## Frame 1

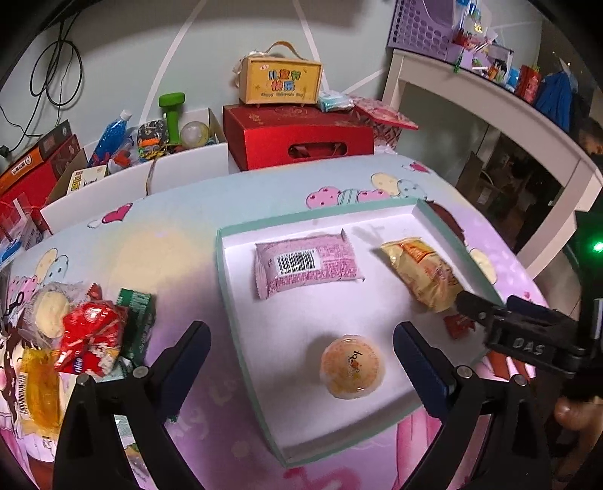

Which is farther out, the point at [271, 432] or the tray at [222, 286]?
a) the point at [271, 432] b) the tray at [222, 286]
b)
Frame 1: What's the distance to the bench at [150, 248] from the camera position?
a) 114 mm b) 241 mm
b)
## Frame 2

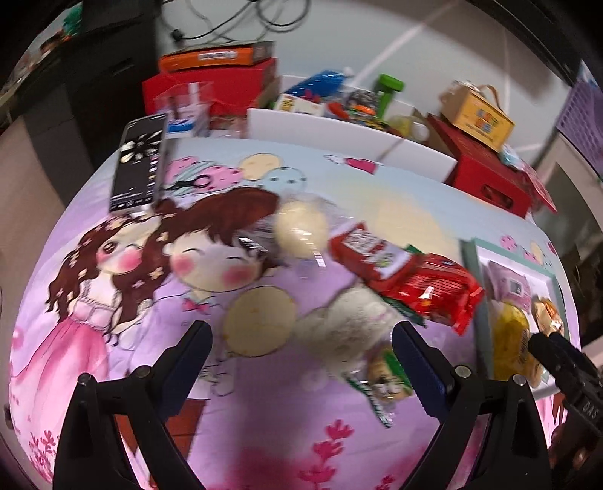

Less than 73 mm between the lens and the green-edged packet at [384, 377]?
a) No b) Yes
a)
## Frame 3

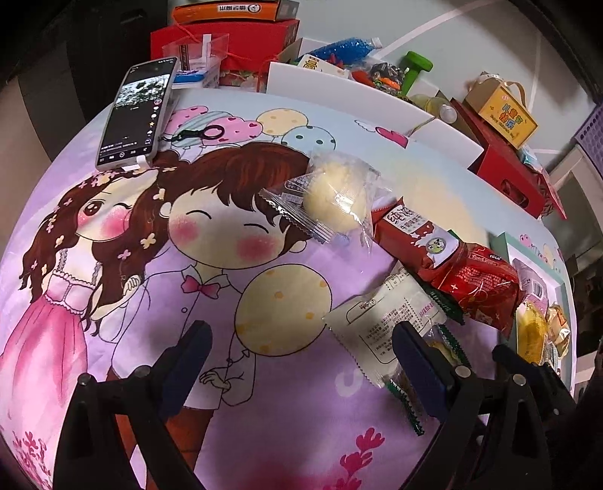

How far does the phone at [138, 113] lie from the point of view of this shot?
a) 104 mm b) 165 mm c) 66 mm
b)
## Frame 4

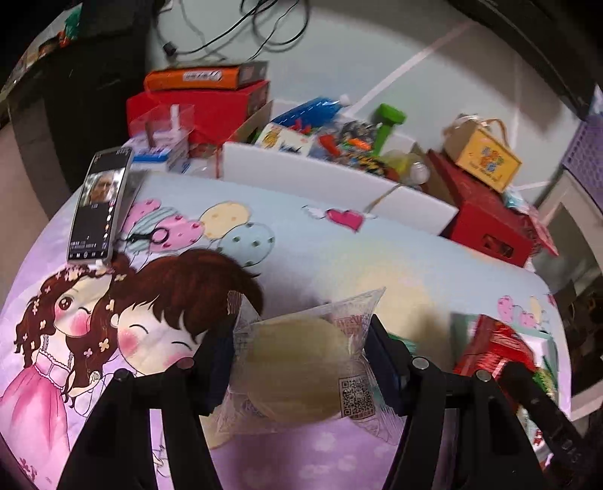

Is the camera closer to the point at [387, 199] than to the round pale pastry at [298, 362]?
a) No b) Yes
a)
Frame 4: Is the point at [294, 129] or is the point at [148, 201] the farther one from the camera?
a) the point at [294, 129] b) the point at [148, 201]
a)
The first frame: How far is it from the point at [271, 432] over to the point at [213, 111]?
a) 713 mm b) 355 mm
a)
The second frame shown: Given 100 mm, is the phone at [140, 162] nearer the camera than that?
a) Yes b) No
b)
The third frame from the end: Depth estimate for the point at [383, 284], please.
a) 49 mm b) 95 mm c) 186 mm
c)
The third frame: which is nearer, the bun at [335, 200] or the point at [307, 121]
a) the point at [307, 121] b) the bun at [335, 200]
b)
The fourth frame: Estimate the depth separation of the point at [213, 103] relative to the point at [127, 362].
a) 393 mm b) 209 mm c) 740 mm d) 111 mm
b)
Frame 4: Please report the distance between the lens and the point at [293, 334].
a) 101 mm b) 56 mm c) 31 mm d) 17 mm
a)
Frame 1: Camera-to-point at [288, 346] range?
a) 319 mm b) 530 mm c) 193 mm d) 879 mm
c)
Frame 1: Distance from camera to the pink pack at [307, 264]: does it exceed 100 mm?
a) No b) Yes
b)
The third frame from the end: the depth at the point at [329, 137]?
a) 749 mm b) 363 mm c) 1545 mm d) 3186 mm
b)
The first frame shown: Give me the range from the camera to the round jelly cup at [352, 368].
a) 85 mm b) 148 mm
b)
